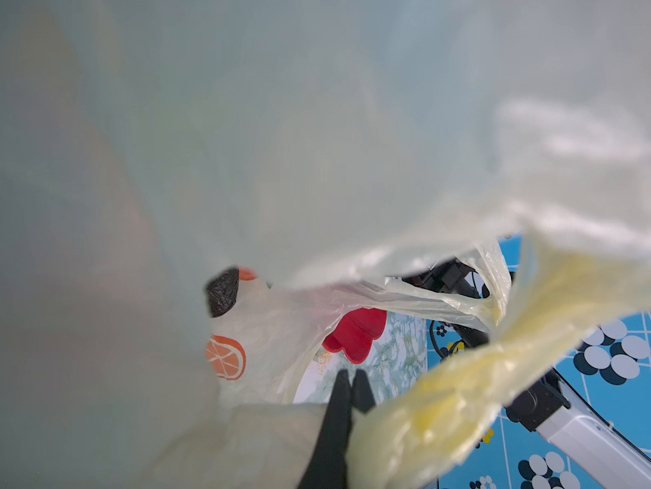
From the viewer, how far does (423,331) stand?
0.80m

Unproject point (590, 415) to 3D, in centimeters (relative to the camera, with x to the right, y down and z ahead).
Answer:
(29.0, 17.5, 28.4)

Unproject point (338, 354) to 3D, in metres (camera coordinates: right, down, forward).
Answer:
(0.025, 0.166, 0.455)

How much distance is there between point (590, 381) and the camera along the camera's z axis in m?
0.60

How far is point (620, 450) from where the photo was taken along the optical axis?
26.9 centimetres

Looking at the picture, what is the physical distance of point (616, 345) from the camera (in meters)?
0.59

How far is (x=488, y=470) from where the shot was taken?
0.68 metres

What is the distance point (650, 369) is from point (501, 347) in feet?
2.83

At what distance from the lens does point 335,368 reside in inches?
17.37

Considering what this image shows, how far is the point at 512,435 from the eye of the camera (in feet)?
2.19

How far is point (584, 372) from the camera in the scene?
0.61m

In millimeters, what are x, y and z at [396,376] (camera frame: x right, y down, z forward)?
(164, 275, 620)

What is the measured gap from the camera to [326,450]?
0.06 m
